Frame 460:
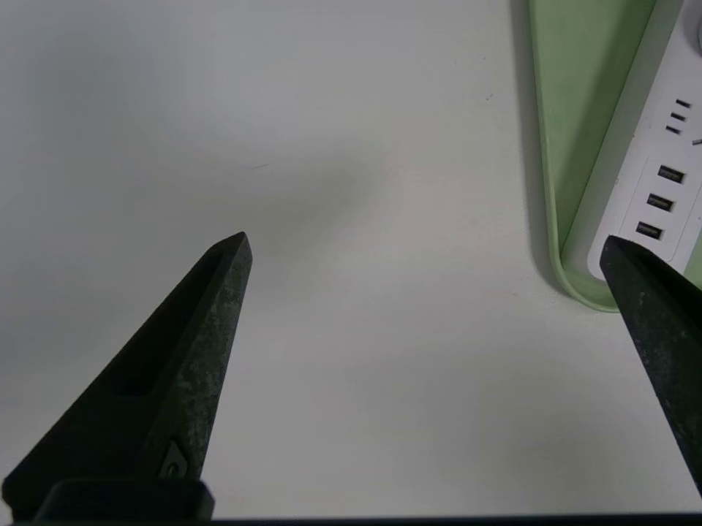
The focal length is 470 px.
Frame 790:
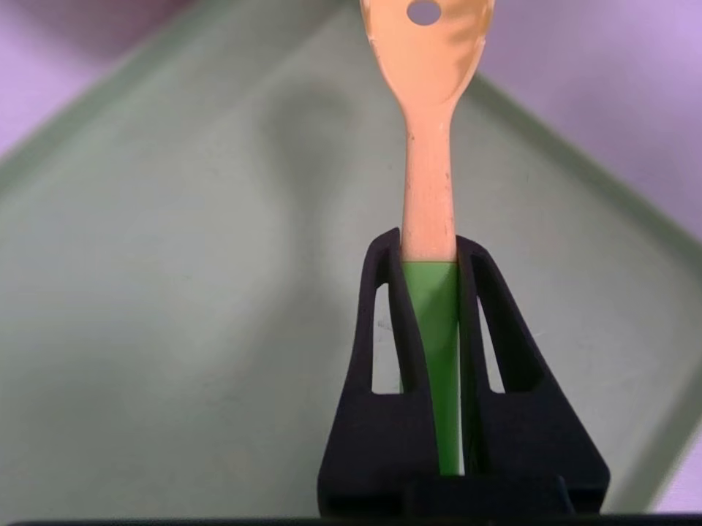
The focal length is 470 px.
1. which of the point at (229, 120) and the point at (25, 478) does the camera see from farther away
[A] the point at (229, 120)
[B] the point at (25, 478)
A
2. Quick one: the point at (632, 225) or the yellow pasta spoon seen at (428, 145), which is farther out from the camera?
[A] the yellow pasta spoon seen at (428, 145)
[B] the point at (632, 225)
B
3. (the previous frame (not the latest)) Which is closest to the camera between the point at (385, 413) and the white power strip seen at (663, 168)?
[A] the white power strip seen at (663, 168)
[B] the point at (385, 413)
A
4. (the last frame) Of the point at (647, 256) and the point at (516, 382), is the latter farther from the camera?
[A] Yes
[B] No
B
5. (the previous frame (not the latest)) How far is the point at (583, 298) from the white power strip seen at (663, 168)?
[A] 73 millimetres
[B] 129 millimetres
A
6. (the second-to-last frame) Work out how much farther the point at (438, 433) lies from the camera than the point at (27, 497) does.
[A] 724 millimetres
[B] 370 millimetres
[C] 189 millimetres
C
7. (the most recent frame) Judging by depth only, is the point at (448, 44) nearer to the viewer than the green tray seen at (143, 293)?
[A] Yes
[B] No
A
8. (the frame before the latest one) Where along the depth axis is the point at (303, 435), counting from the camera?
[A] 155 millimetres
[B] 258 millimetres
B
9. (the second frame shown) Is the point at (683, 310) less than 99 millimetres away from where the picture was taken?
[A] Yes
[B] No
B
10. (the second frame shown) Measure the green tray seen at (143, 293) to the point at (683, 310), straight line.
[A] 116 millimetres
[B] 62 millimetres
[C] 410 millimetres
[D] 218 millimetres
D
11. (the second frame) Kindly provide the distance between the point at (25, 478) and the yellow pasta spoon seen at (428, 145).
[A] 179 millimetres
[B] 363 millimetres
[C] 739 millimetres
A
